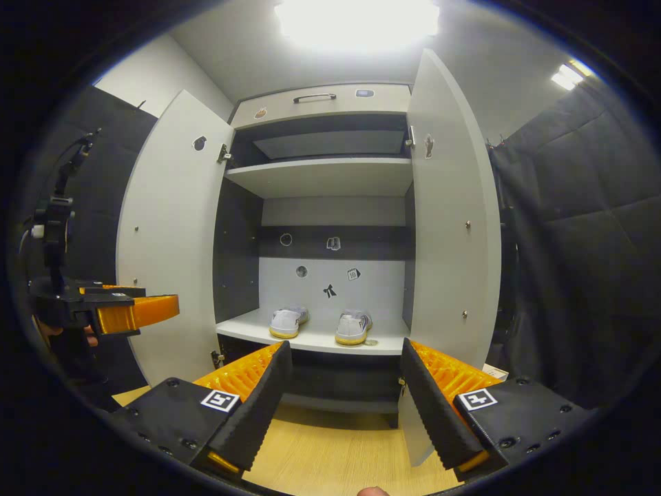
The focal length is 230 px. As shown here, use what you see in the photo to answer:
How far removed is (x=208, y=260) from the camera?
47.0cm

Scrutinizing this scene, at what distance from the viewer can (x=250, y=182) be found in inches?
23.28

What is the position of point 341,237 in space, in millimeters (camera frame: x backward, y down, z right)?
(-707, -39, 34)

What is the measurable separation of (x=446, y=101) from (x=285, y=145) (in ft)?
1.851

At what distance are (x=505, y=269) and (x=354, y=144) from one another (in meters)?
0.943

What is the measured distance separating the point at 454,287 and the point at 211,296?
1.659ft

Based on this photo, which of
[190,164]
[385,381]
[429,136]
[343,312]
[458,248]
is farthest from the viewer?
[343,312]

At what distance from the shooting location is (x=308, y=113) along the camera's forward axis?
1.604 feet

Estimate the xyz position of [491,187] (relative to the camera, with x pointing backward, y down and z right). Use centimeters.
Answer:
(-14.7, -6.1, 13.8)

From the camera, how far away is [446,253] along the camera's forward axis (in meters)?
0.242

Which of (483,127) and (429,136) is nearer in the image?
(429,136)

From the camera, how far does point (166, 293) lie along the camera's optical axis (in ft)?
1.101

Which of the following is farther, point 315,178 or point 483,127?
point 483,127

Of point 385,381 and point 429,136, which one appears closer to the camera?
point 429,136

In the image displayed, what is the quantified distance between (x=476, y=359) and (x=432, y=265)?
183 millimetres

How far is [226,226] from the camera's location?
0.546 metres

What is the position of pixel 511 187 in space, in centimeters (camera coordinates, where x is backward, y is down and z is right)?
(-81.6, -36.7, 92.3)

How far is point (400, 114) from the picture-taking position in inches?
17.96

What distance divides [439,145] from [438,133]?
0.023 meters

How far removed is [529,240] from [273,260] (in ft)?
3.675

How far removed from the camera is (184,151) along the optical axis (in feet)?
1.158

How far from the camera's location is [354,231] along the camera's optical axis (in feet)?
2.306

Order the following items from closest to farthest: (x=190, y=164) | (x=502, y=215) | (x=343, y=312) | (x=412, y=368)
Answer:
(x=412, y=368) → (x=190, y=164) → (x=343, y=312) → (x=502, y=215)
